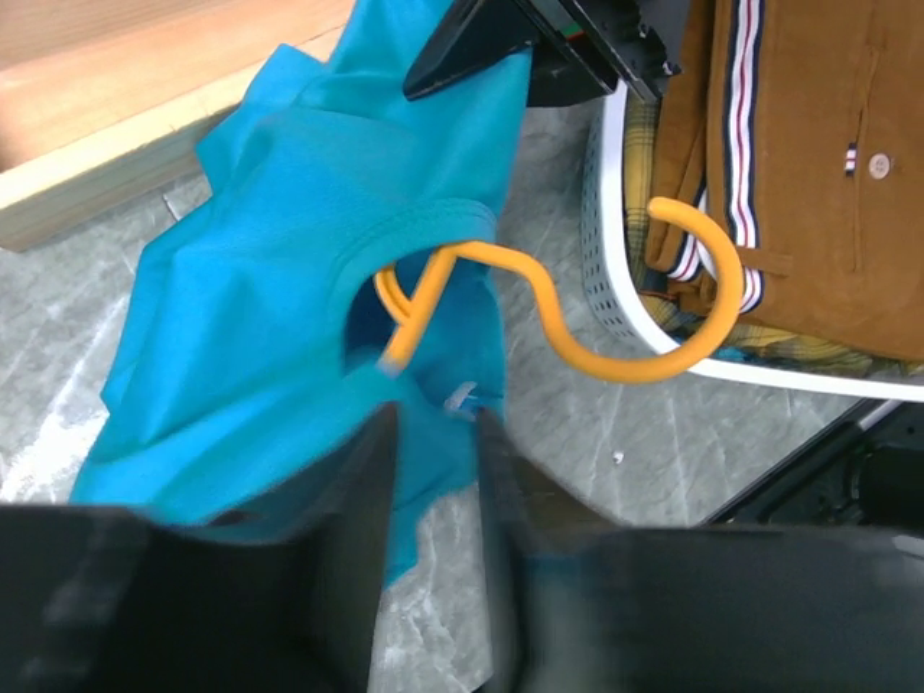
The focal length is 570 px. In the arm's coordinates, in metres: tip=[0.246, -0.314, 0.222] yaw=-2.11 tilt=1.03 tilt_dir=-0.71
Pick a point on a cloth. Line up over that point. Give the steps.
Cloth: at (246, 374)
Spot straight below the gripper: (364, 420)
Gap right in the picture ~ -0.053 m
Gap up in the picture ~ 0.013 m
Picture right, in the arm's axes = (cos(yaw), sin(yaw)) = (cos(-2.11), sin(-2.11)) = (-0.513, -0.858)
Picture up, in the arm's axes = (-sin(yaw), cos(yaw)) = (0.858, -0.513)
Move = gap right * picture right + gap up * picture up = -0.053 * (-0.513, -0.858) + 0.013 * (0.858, -0.513) = (0.038, 0.039) m
New position = tip + move = (0.246, -0.314) + (0.038, 0.039) = (0.284, -0.275) m
Distance to move = sqrt(0.038**2 + 0.039**2) = 0.054 m
Lined up already (within 0.02 m)? 0.054 >= 0.02, so no
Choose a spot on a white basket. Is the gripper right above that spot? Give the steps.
White basket: at (604, 270)
Spot straight below the gripper: (364, 420)
Gap right in the picture ~ 0.130 m
Gap up in the picture ~ 0.087 m
Picture right, in the arm's axes = (cos(yaw), sin(yaw)) = (cos(-2.11), sin(-2.11)) = (-0.513, -0.858)
Picture up, in the arm's axes = (-sin(yaw), cos(yaw)) = (0.858, -0.513)
Move = gap right * picture right + gap up * picture up = 0.130 * (-0.513, -0.858) + 0.087 * (0.858, -0.513) = (0.008, -0.156) m
New position = tip + move = (0.246, -0.314) + (0.008, -0.156) = (0.254, -0.470) m
Distance to move = sqrt(0.008**2 + (-0.156)**2) = 0.156 m
Lined up (within 0.02 m)? 0.156 >= 0.02, so no
